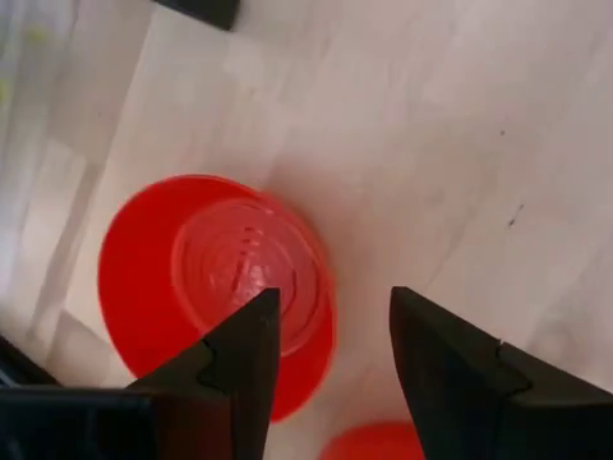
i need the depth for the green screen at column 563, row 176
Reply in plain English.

This photo doesn't show any green screen.

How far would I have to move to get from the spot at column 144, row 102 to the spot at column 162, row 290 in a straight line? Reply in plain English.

About 10.1 centimetres apart.

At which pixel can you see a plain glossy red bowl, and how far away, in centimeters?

column 217, row 288, 21.9 centimetres

